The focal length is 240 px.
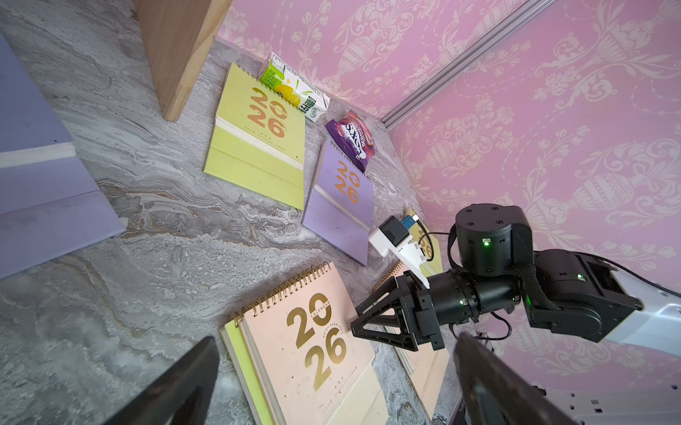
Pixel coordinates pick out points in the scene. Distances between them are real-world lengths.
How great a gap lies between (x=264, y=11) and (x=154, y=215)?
0.397 metres

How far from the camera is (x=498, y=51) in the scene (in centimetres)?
69.7

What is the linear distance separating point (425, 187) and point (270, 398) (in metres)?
0.756

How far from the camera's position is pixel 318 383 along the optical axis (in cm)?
26.2

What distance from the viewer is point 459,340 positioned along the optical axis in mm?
95

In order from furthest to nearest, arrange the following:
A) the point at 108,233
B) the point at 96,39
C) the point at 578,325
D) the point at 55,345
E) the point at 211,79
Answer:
the point at 211,79, the point at 96,39, the point at 578,325, the point at 108,233, the point at 55,345

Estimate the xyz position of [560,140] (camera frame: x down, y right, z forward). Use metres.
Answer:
(-0.175, 0.567, 0.623)

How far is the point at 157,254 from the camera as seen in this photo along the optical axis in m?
0.230

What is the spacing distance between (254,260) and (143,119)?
19.5 cm

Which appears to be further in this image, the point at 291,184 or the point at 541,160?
the point at 541,160

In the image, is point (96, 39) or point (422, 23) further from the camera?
point (422, 23)

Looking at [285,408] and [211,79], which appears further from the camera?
[211,79]

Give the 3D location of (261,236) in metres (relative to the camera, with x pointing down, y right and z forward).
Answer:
(0.029, -0.105, 0.318)

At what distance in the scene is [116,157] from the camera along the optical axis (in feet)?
0.776

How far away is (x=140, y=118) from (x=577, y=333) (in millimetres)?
508

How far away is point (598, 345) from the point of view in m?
0.592

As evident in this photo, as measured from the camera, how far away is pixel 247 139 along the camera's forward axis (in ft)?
1.167

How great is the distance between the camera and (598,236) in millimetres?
588

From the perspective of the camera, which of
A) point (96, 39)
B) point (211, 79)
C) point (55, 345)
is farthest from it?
point (211, 79)

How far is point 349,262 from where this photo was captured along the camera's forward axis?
1.390 feet

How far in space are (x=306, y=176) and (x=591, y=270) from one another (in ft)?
1.293

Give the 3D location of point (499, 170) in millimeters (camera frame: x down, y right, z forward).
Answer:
(-116, 465, 708)

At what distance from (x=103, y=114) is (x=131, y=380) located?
23.8cm
